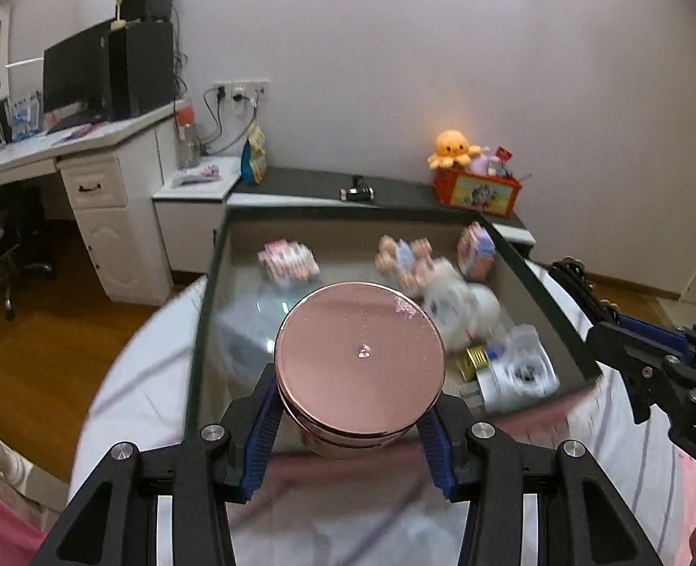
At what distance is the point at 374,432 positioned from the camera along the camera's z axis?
68mm

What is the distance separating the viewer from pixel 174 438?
0.169 metres

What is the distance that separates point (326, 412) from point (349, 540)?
135 mm

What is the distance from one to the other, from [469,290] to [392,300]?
161mm

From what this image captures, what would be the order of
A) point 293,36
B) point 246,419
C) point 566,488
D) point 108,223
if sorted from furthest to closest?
point 293,36, point 108,223, point 246,419, point 566,488

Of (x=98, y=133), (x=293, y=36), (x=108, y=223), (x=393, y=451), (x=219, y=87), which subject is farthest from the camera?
(x=219, y=87)

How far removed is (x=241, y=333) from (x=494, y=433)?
0.461 feet

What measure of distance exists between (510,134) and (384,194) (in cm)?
65.8

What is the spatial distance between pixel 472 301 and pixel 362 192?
3.086 ft

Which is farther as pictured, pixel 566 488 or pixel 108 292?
pixel 108 292

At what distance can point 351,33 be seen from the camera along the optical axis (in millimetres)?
943

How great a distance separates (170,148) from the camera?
3.449ft

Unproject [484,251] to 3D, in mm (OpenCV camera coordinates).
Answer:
(138, -32, 301)

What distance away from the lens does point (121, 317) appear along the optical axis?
1080 mm

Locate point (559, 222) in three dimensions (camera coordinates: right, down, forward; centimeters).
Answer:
(113.3, -32.7, 142.9)

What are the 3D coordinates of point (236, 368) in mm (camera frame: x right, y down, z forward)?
(-69, 53, 186)

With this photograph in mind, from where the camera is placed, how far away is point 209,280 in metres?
0.212

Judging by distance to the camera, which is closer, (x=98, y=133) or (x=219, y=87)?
(x=98, y=133)

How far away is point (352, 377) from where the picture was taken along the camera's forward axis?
2.97 inches

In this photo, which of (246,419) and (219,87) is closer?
(246,419)

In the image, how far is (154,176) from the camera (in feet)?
3.216

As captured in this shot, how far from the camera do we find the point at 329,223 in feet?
1.040

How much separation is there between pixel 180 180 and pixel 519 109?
1.422 metres
